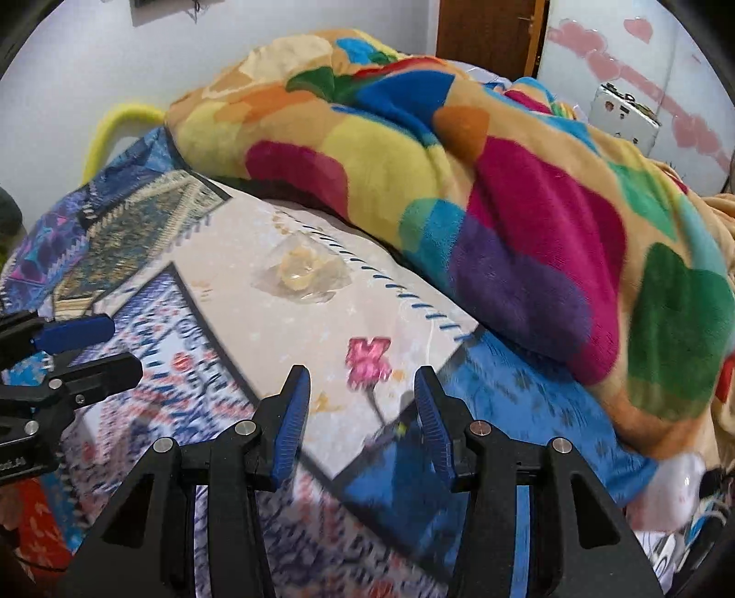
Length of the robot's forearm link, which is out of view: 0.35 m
Tell me how far into the scene the surface at column 214, row 400 sits, measured from the camera. Answer in inches. 5.2 inches
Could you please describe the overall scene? A black gripper with blue-tinted finger pads extends over a patchwork-patterned fabric bearing a small shiny pink item and a clear wrapper with something yellowish inside. A bunched, brightly coloured blanket lies across the upper part of the fabric. In the background are a pale wall, a brown door, a curved yellow tube and a white surface decorated with pink hearts.
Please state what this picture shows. The picture shows black gripper fingers above a patterned bed covering on which a small pink item and a clear plastic-wrapped item lie, with a multicoloured blanket behind them.
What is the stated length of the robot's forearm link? 0.35 m
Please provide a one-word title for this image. Bedding
